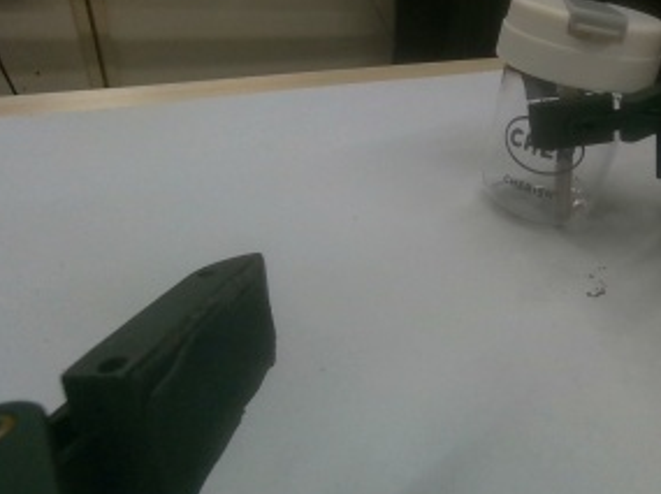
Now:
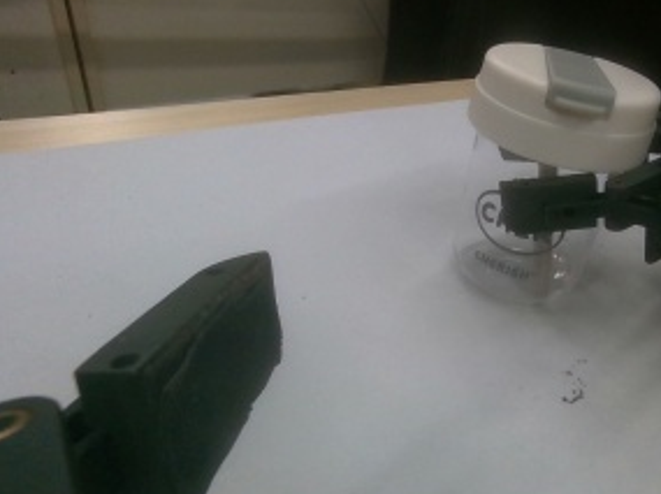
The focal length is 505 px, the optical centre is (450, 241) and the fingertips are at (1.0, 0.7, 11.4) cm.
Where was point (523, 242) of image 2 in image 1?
[547, 162]
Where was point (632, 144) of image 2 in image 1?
[642, 67]
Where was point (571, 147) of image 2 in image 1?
[590, 68]
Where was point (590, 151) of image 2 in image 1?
[606, 73]
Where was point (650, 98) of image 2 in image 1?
[658, 28]
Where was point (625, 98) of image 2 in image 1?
[635, 25]
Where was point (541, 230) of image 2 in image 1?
[564, 145]
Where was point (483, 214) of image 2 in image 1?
[512, 140]
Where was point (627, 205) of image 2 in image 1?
[639, 116]
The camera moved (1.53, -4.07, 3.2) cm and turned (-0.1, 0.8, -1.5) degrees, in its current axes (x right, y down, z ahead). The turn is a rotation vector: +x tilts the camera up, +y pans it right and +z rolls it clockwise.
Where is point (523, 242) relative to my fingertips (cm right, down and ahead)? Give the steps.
Same point in image 1: (547, 162)
Lens distortion: small
Corrected for the turn = (547, 162) rotated by (0.1, -0.8, 1.5) degrees = (542, 164)
Disparity in y = 164 − 242 = -78 px
Pixels from centre = 164 − 241 = -77 px
Depth = (focal length × move down − pixels from centre × move ahead) ÷ disparity = (505 × (-4.07) − (-77) × 3.2) ÷ (-78) = (-2055.35 − (-246.4)) ÷ (-78) = -1808.95 ÷ (-78) = 23.2 cm
Right of the camera = (x − centre x) × depth ÷ focal length = (523 − 450) × 23.2 ÷ 505 = 3.4 cm
Down from the camera = (y − centre y) × depth ÷ focal length = (242 − 241) × 23.2 ÷ 505 = 0.0 cm
Offset = (right, down, depth) − fingertips = (3.4, 0.0, 23.2) − (1.0, 0.7, 11.4) = (2.4, -0.7, 11.8) cm
Between the fingers? no
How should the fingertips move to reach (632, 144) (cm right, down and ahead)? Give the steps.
Same point in image 1: (642, 67)
Lens distortion: small
Corrected for the turn = (642, 67) rotated by (0.1, -0.8, 1.5) degrees = (639, 72)
Disparity in y = 72 − 144 = -72 px
Pixels from centre = 72 − 241 = -169 px
Depth = (focal length × move down − pixels from centre × move ahead) ÷ disparity = (505 × (-4.07) − (-169) × 3.2) ÷ (-72) = (-2055.35 − (-540.8)) ÷ (-72) = -1514.55 ÷ (-72) = 21.0 cm
Right of the camera = (x − centre x) × depth ÷ focal length = (632 − 450) × 21.0 ÷ 505 = 7.6 cm
Down from the camera = (y − centre y) × depth ÷ focal length = (144 − 241) × 21.0 ÷ 505 = -4.0 cm
Offset = (right, down, depth) − fingertips = (7.6, -4.0, 21.0) − (1.0, 0.7, 11.4) = (6.6, -4.7, 9.6) cm
Between the fingers? no
